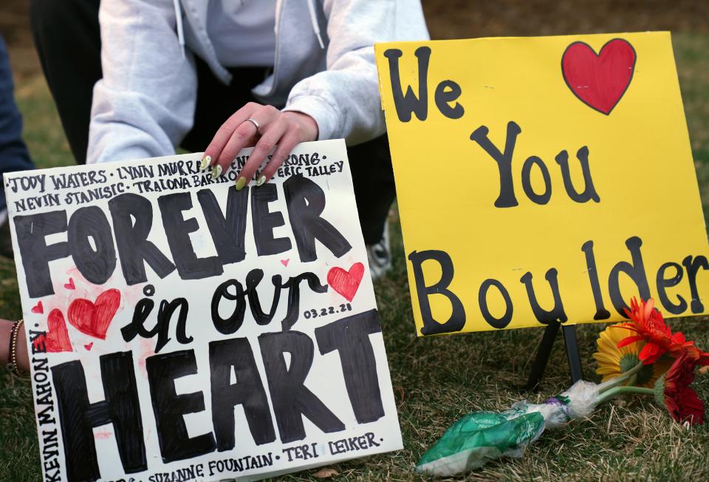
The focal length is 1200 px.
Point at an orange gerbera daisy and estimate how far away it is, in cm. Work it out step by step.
Position in the image: (625, 358)
Endpoints: (596, 340), (658, 378)
Apparent size = sqrt((658 - 596)^2 + (378 - 340)^2) = 73 px
Physical size ≈ 8.9 cm
Distance from the camera = focal length * physical size / apparent size = 1200 * 8.9 / 73 = 146.3 cm
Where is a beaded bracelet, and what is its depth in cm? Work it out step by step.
Position in the image: (13, 347)
Endpoints: (11, 372), (17, 320)
Apparent size = sqrt((17 - 11)^2 + (372 - 320)^2) = 52 px
Physical size ≈ 6.2 cm
Distance from the camera = focal length * physical size / apparent size = 1200 * 6.2 / 52 = 143.1 cm
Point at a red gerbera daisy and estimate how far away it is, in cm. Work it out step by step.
Position in the image: (656, 335)
Endpoints: (624, 310), (708, 364)
Apparent size = sqrt((708 - 624)^2 + (364 - 310)^2) = 100 px
Physical size ≈ 11.8 cm
Distance from the camera = focal length * physical size / apparent size = 1200 * 11.8 / 100 = 141.6 cm
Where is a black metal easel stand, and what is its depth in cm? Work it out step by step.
Position in the image: (548, 350)
Endpoints: (532, 389), (575, 325)
Apparent size = sqrt((575 - 532)^2 + (389 - 325)^2) = 77 px
Physical size ≈ 9.7 cm
Distance from the camera = focal length * physical size / apparent size = 1200 * 9.7 / 77 = 151.2 cm
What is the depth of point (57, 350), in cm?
133.8
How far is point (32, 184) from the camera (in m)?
1.371
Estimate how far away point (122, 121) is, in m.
1.634
